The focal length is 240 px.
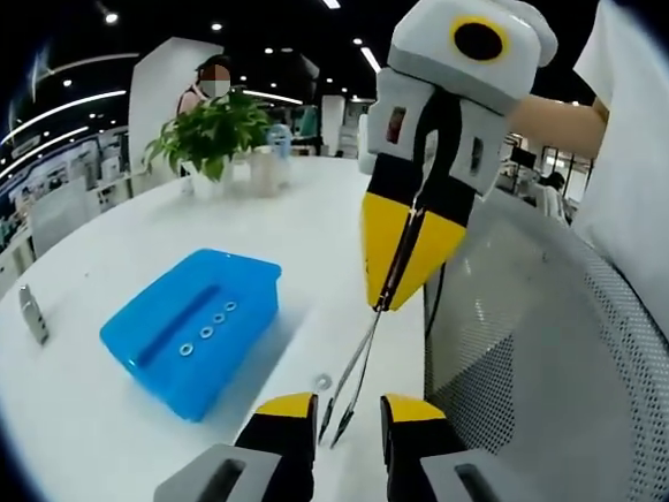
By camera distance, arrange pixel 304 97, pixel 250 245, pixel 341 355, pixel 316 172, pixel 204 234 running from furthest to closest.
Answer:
pixel 304 97 → pixel 316 172 → pixel 204 234 → pixel 250 245 → pixel 341 355

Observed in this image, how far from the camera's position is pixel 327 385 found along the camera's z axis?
180 mm

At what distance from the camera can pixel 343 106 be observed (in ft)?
16.903

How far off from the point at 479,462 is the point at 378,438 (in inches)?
4.96

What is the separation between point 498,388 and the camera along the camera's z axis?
13.5cm

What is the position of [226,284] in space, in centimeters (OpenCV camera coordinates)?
(-13.2, 3.8, 27.3)

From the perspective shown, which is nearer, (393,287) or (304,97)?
(393,287)

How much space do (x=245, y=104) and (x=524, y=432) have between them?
835mm

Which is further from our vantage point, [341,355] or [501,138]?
[341,355]

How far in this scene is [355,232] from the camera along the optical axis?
46.1 centimetres

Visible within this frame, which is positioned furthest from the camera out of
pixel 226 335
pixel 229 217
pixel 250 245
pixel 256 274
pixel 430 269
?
pixel 229 217

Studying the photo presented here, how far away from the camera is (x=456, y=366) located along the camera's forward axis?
195 millimetres

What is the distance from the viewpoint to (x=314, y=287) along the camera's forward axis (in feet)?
0.988

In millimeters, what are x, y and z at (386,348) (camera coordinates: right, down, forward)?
(50, 94, 217)

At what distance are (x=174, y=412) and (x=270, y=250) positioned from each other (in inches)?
11.07

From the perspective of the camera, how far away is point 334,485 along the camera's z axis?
10.3 centimetres

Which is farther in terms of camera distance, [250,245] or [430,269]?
[250,245]

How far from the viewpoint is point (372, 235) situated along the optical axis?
0.097m

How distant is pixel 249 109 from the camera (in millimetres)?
587

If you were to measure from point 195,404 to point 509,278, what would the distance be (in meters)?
0.302

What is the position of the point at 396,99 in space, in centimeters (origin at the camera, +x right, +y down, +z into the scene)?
(3.0, -7.9, 10.4)

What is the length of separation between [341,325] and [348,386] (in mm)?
74

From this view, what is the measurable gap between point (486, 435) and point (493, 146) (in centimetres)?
19.1
